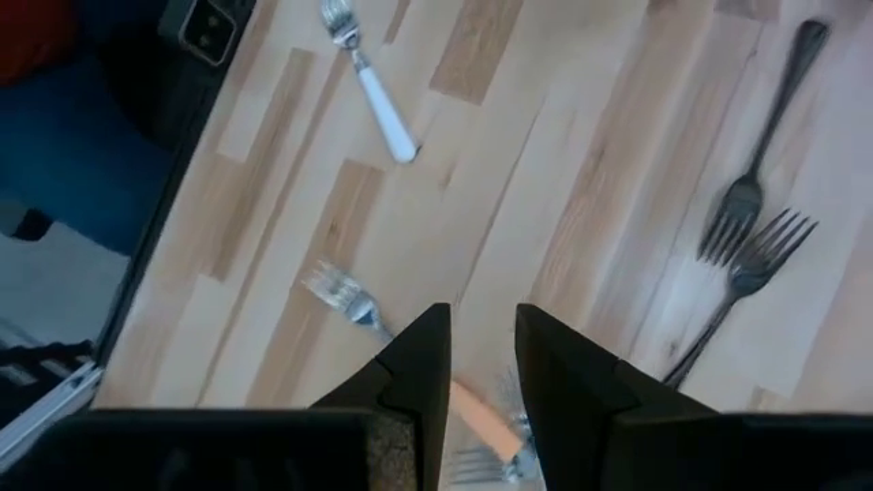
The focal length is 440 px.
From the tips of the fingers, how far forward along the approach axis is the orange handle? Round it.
0.15 metres
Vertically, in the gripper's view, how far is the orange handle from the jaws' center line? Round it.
0.16 metres down
